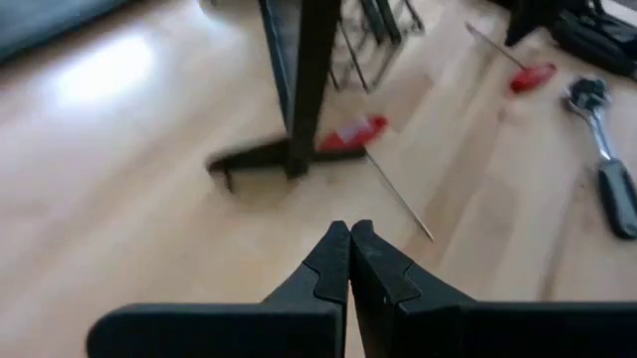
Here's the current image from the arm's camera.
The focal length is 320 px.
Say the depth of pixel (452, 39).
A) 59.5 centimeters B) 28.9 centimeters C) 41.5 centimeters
C
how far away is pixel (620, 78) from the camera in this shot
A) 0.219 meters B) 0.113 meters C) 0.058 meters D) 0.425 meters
D
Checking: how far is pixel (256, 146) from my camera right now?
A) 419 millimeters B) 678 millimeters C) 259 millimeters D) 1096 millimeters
C
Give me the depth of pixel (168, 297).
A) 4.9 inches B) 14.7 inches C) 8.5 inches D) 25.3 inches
C
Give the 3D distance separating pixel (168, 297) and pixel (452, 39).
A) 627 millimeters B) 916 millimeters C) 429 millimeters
C
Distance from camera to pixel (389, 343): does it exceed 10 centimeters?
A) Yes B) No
B
